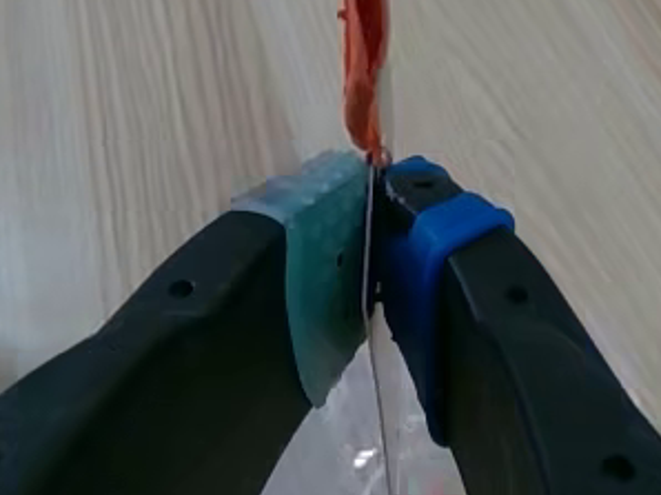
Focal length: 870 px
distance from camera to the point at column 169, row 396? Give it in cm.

Approximately 8.1 cm.

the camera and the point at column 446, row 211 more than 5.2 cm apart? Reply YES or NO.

YES.

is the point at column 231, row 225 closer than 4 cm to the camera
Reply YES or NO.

NO.

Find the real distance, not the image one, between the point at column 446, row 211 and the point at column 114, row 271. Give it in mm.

I'd say 250 mm.

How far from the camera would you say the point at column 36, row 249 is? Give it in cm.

Roughly 34.6 cm.

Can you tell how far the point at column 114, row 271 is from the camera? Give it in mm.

It's about 338 mm away.

